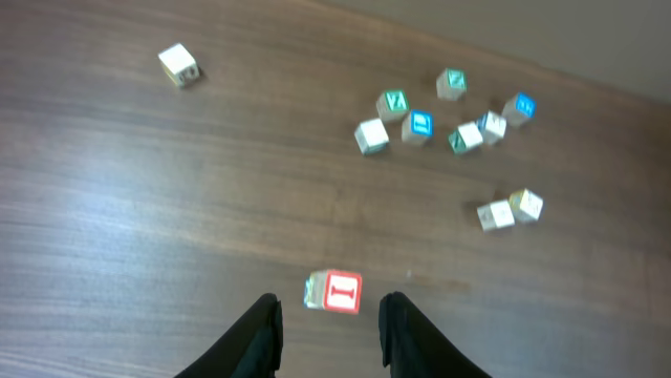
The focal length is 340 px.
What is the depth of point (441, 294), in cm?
41.6
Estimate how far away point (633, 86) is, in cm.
58.4
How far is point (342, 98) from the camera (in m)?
0.465
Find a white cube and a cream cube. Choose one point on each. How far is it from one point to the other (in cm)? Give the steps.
White cube: at (178, 62), depth ≈ 39.7 cm
Cream cube: at (495, 213), depth ≈ 43.1 cm
Difference across the image ≈ 42.6 cm
Depth difference = 43.1 - 39.7 = 3.4 cm
Total distance = √(difference across the image² + depth difference²) = √(42.6² + 3.4²) = 42.7 cm
